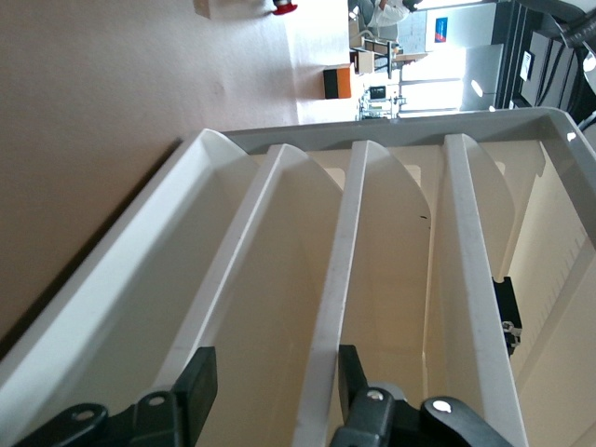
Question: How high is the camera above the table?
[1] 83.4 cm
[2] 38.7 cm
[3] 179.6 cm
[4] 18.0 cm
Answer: 4

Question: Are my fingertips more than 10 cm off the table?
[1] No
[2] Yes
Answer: 2

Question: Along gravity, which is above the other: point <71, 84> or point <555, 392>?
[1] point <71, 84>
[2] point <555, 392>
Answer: 2

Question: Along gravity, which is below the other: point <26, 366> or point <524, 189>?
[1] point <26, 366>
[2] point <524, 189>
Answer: 1

